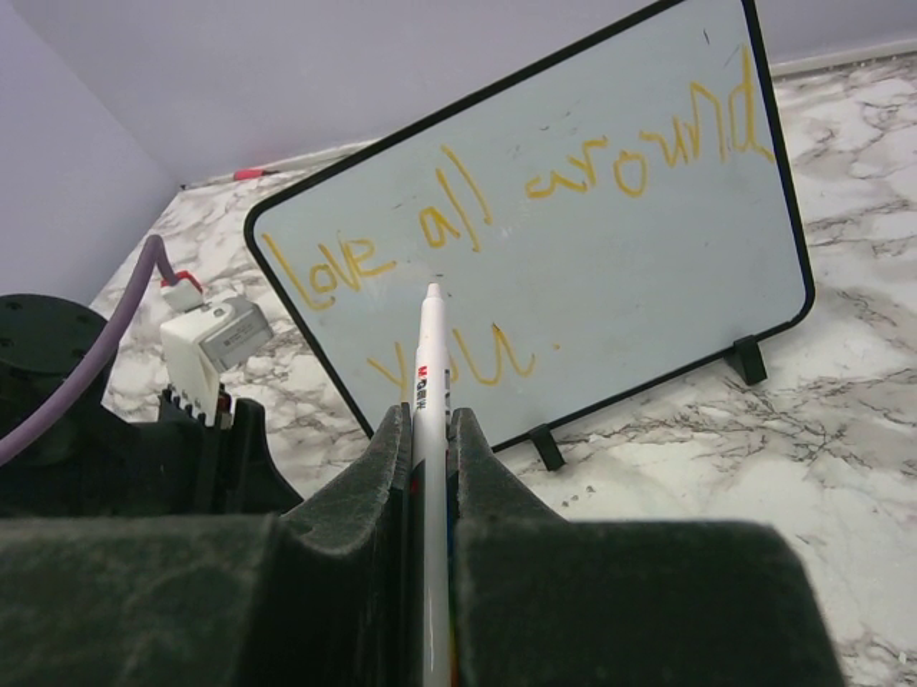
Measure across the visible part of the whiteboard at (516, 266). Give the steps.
True size ≈ 29.5 cm
Opposite edges: (323, 363), (780, 136)
Size in the image = √((780 - 323)² + (363 - 136)²) = 510 px
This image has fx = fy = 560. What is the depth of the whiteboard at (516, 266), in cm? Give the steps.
Distance = focal length × true size / size in the image = 560 × 29.5 / 510 = 32.4 cm
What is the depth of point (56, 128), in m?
0.786
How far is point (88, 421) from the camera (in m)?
0.266
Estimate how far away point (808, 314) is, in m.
0.380
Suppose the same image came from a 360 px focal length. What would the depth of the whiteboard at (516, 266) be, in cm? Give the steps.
Distance = focal length × true size / size in the image = 360 × 29.5 / 510 = 20.8 cm
